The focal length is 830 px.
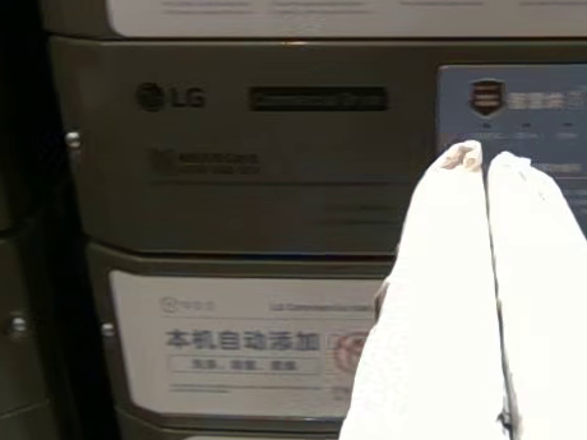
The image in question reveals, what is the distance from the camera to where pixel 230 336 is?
1.791ft

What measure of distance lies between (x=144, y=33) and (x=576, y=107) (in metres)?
0.240

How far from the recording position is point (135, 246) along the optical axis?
0.531 metres

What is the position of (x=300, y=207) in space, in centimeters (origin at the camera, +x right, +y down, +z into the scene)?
(0.6, -0.7, 49.9)

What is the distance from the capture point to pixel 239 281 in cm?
52.8

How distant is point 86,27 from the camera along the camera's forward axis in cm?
48.1

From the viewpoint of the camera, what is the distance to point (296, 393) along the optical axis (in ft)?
1.826

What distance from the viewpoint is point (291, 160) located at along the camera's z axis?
0.488 metres

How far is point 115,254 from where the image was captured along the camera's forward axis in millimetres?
541

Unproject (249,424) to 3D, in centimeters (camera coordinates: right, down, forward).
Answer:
(-2.7, 13.8, 57.2)

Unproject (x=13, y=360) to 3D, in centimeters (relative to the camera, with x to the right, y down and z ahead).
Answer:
(-18.7, 9.6, 60.2)

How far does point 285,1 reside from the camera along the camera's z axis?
45.1cm

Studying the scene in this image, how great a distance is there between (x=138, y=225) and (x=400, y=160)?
16.4cm

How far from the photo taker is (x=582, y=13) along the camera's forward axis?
43.2 cm
